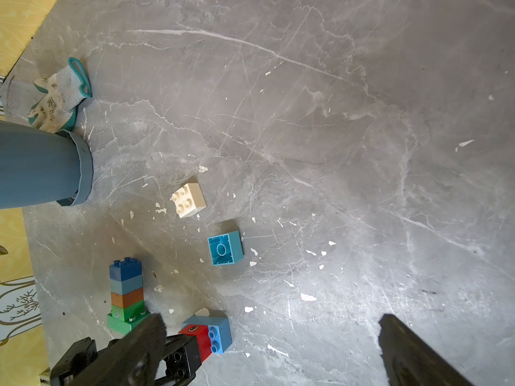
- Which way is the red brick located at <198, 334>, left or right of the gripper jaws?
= left
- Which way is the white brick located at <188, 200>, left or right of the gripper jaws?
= left
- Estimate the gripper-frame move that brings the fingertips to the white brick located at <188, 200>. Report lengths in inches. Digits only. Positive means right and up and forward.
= [-3.9, -1.5, 7.2]
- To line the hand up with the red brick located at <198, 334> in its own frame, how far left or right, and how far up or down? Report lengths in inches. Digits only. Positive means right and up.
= [-3.1, -6.1]
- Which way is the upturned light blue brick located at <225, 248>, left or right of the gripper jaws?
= left
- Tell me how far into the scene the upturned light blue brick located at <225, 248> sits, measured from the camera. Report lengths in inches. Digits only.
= 10.1
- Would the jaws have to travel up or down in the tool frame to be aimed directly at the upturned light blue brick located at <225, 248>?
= down
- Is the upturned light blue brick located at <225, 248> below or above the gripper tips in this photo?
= above
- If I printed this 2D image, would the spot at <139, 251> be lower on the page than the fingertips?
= no
